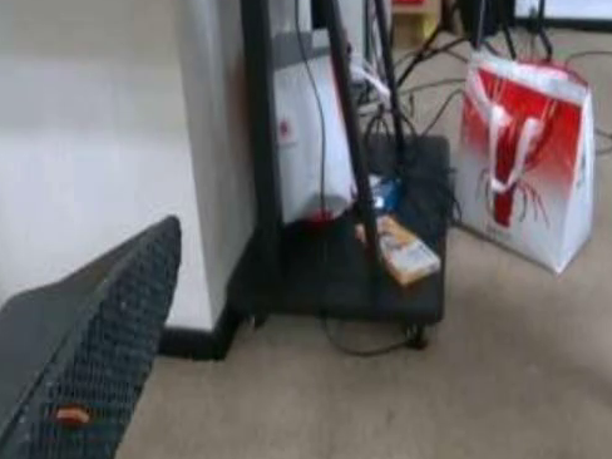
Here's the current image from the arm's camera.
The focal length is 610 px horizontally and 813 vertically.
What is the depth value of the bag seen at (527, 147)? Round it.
About 53 inches from the camera.
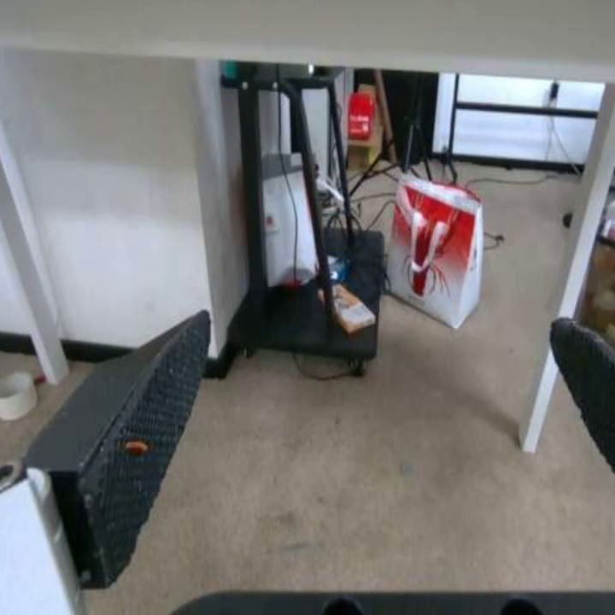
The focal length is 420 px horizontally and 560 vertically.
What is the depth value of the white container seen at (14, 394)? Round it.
About 40 inches from the camera.
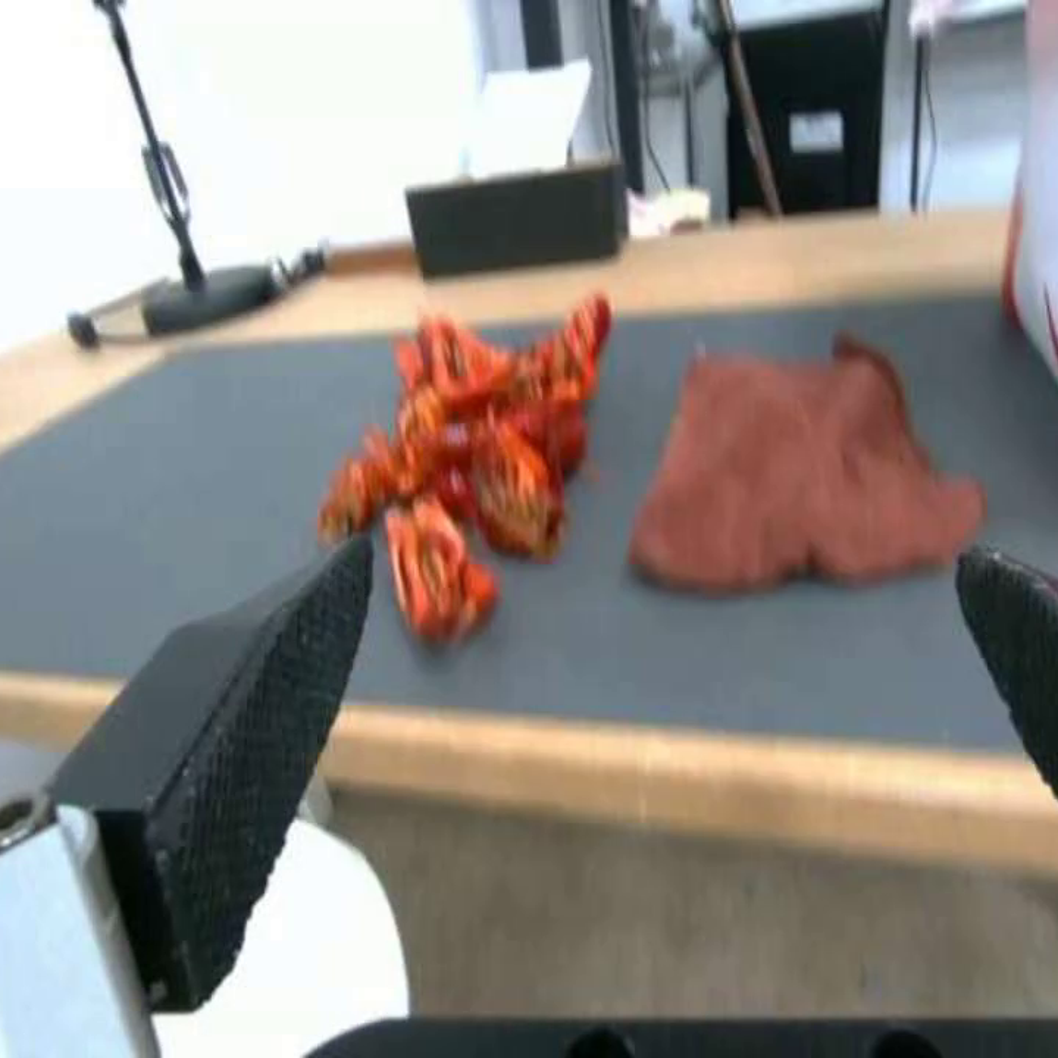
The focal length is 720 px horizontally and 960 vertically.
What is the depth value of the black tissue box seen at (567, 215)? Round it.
About 30 inches from the camera.
